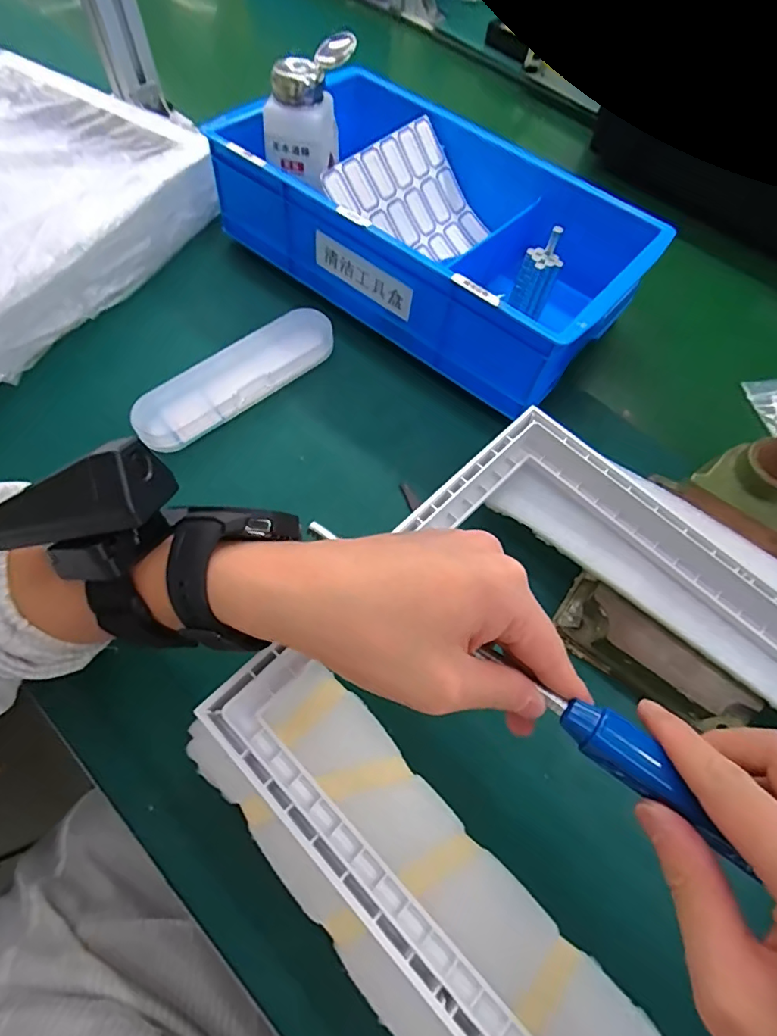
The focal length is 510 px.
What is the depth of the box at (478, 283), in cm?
44.9
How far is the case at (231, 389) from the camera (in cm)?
40.7
